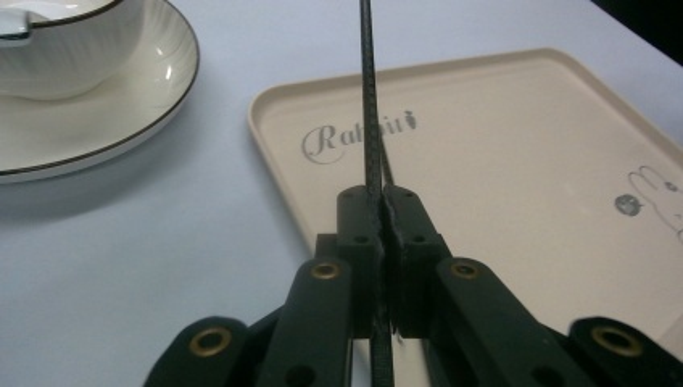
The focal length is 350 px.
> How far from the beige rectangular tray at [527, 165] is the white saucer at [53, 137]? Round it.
32 cm
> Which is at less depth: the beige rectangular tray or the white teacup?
the white teacup
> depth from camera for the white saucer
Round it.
19 cm
